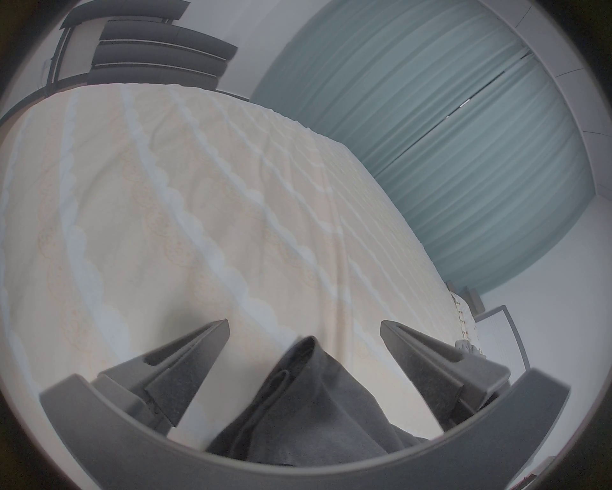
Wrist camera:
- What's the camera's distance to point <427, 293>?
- approximately 45.9 cm
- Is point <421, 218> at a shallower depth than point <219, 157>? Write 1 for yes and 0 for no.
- 0
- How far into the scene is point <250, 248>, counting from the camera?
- approximately 13.3 cm
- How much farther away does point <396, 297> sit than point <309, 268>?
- approximately 11.0 cm
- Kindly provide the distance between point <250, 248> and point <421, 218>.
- approximately 155.1 cm
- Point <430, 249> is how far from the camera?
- approximately 131.4 cm
